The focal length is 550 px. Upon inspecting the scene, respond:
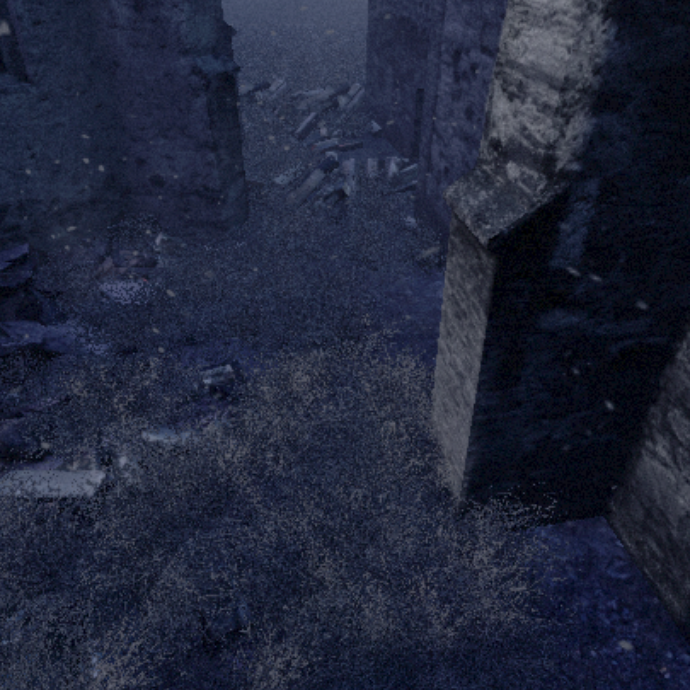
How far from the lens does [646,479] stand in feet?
11.4

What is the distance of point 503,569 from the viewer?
3231 mm

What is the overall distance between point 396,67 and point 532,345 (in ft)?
28.0

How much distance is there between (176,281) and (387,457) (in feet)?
10.2

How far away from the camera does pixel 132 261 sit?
6344 mm

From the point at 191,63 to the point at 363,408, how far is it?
4037 mm

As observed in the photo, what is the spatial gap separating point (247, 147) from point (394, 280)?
440 cm

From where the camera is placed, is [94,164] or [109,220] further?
[109,220]

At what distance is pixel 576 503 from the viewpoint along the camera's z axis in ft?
12.6

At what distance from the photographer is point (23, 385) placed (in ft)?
14.9

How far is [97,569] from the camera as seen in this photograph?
323 centimetres

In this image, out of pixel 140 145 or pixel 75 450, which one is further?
pixel 140 145

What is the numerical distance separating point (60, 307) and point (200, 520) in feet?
9.69

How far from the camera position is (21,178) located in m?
5.67

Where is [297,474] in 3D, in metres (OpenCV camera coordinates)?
(-0.33, 0.88, 3.96)

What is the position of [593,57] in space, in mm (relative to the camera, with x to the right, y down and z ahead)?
(960, -1113, 1969)

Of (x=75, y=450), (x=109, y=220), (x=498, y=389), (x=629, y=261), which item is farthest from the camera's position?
(x=109, y=220)

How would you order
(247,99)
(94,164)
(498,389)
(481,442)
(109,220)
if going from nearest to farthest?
(498,389) < (481,442) < (94,164) < (109,220) < (247,99)

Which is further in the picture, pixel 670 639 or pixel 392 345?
pixel 392 345

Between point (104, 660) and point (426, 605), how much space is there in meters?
1.68

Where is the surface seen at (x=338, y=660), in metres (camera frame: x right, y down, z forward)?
(-0.03, 1.56, 2.96)

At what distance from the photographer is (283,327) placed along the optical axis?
5.11m

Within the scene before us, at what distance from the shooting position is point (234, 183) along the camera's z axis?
6.55 meters
